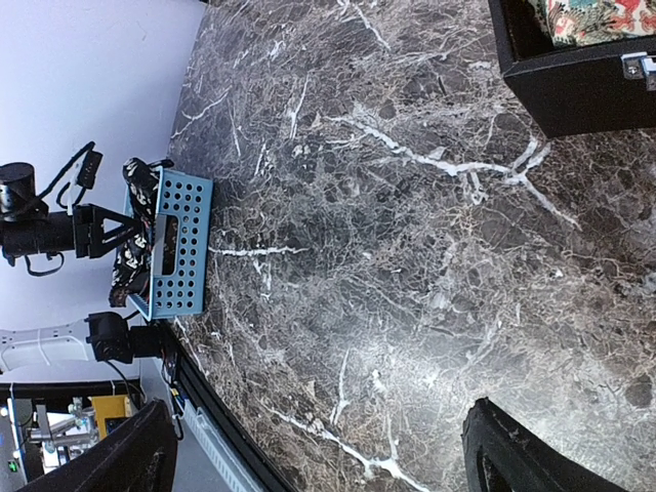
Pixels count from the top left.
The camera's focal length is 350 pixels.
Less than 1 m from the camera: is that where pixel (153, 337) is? yes
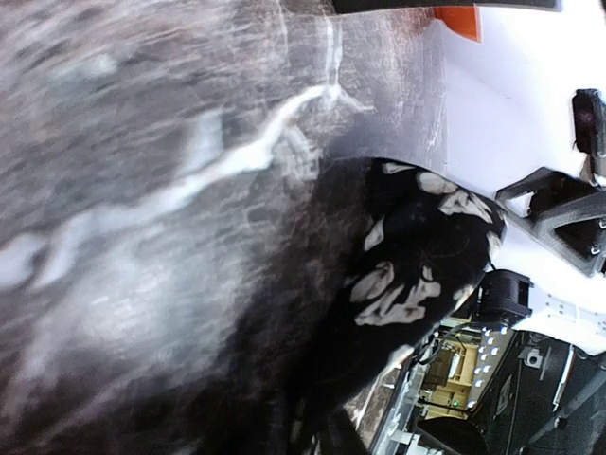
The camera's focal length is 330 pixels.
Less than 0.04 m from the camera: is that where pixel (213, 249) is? no
